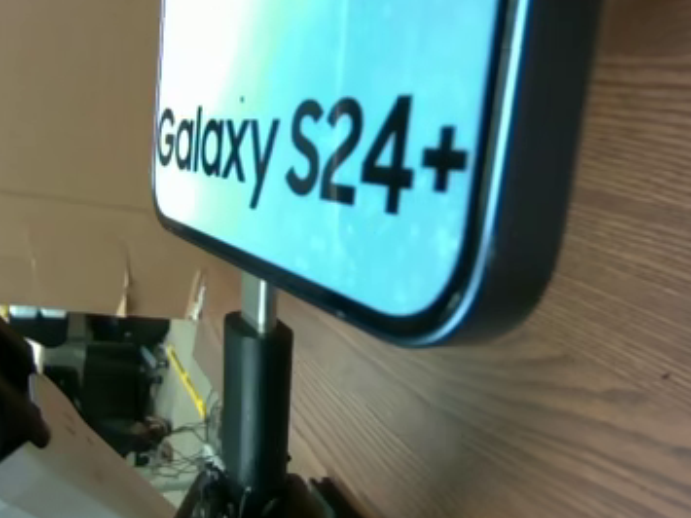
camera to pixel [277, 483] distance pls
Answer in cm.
8.3

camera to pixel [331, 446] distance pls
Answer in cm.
56.7

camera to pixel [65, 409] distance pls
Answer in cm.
25.5

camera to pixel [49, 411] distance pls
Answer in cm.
24.3

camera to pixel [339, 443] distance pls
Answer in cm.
55.6

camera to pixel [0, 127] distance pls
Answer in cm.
70.2

